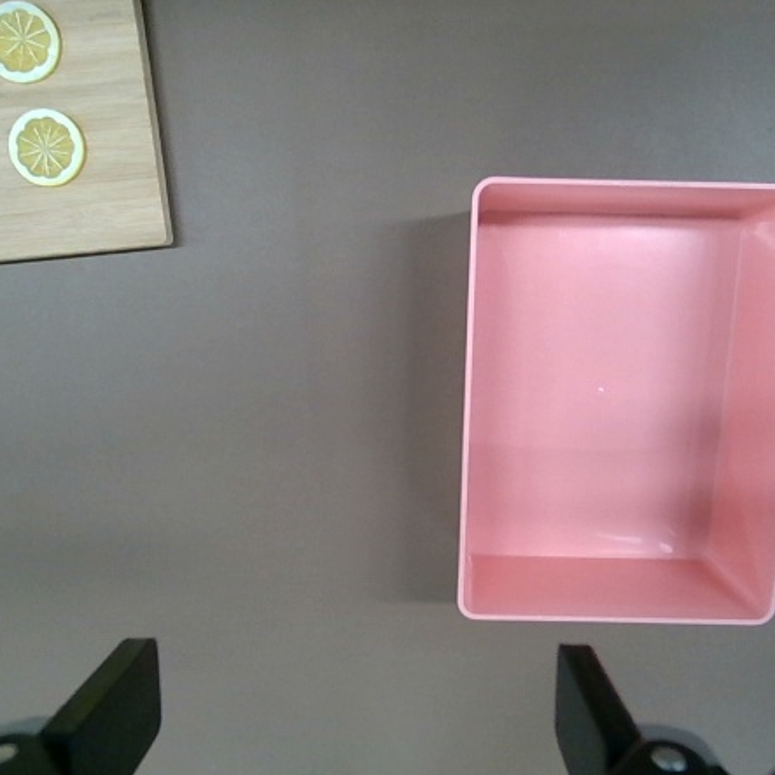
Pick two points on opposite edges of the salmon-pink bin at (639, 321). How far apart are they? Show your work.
Real size ~ 32.0 cm
Opposite edges: (634, 620), (650, 183)
Size in pixels = sqrt((650 - 634)**2 + (620 - 183)**2) = 437 px
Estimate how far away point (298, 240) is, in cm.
55.9
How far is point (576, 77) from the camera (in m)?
0.531
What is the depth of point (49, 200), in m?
0.545
